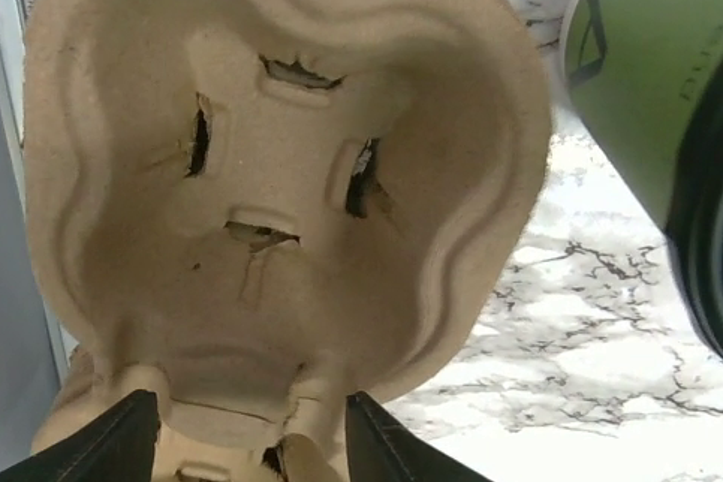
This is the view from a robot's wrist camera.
**how far r the fingers from the pulp carrier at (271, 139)
[a] 0.070 m [b] 0.048 m**
a

